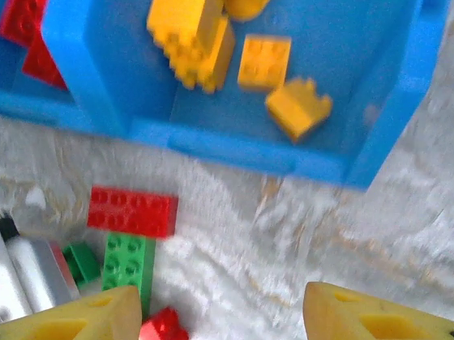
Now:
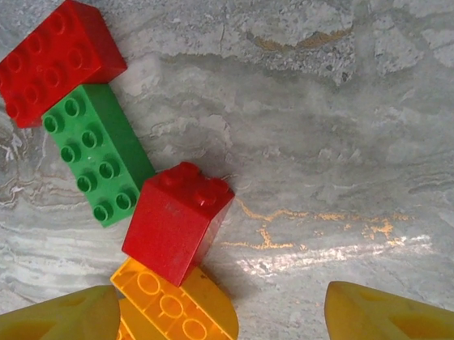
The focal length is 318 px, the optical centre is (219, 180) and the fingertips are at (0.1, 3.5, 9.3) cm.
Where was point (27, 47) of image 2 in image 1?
[128, 197]
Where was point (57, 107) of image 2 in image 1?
[122, 236]
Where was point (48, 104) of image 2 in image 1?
[117, 229]
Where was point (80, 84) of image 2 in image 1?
[144, 235]
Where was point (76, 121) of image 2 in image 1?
[129, 252]
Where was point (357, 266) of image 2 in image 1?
out of view
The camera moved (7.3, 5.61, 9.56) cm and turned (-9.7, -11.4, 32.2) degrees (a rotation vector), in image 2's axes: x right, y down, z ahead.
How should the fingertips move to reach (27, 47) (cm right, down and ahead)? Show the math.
Same point in image 1: (128, 197)
Lens distortion: small
With the camera's turn undone = (128, 197) rotated by (9.7, 11.4, -32.2) degrees = (198, 173)
Parallax in x = 198 − 27 = 171 px
Pixels from centre = 198 − 219 = -21 px
Depth = (focal length × move right − pixels from centre × move ahead) ÷ parallax = (318 × 7.3 − (-21) × 9.56) ÷ 171 = (2321.4 − (-200.76)) ÷ 171 = 2522.16 ÷ 171 = 14.7 cm
Right of the camera = (x − centre x) × depth ÷ focal length = (27 − 219) × 14.7 ÷ 318 = -8.9 cm
Down from the camera = (y − centre y) × depth ÷ focal length = (47 − 180) × 14.7 ÷ 318 = -6.1 cm
From the fingertips = (right, down, depth) − fingertips = (-8.9, -6.1, 14.7) − (0.1, 3.5, 9.3) = (-9.0, -9.6, 5.4) cm
Would the fingertips close on that exact spot? no
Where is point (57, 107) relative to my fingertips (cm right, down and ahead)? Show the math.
Same point in image 1: (122, 236)
Lens distortion: small
With the camera's turn undone = (122, 236) rotated by (9.7, 11.4, -32.2) degrees = (214, 207)
Parallax in x = 214 − 57 = 157 px
Pixels from centre = 214 − 219 = -5 px
Depth = (focal length × move right − pixels from centre × move ahead) ÷ parallax = (318 × 7.3 − (-5) × 9.56) ÷ 157 = (2321.4 − (-47.8)) ÷ 157 = 2369.2 ÷ 157 = 15.1 cm
Right of the camera = (x − centre x) × depth ÷ focal length = (57 − 219) × 15.1 ÷ 318 = -7.7 cm
Down from the camera = (y − centre y) × depth ÷ focal length = (107 − 180) × 15.1 ÷ 318 = -3.5 cm
From the fingertips = (right, down, depth) − fingertips = (-7.7, -3.5, 15.1) − (0.1, 3.5, 9.3) = (-7.8, -7.0, 5.8) cm
Would the fingertips close on that exact spot? no
